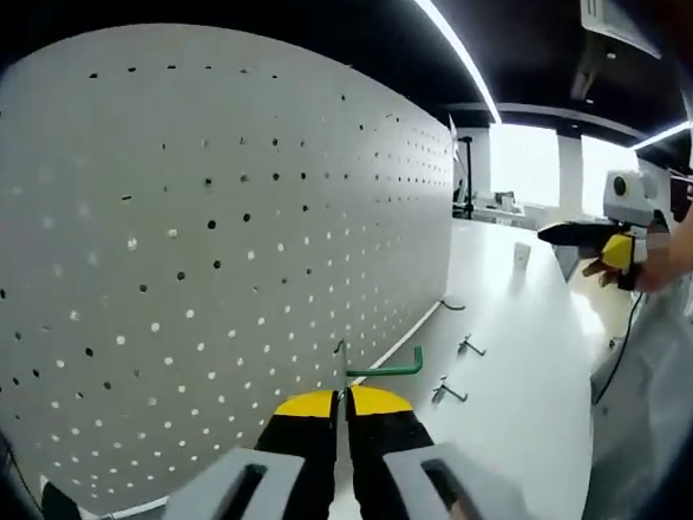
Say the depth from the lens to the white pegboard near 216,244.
About 142 mm
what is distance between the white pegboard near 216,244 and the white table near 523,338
About 500 mm
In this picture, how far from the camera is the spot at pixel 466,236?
About 1216 mm
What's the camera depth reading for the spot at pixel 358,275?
About 265 mm
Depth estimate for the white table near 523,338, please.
About 368 mm
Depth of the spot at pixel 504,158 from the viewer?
About 4313 mm
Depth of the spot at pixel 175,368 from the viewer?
About 126 mm
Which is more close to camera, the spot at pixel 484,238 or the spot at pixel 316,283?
The spot at pixel 316,283
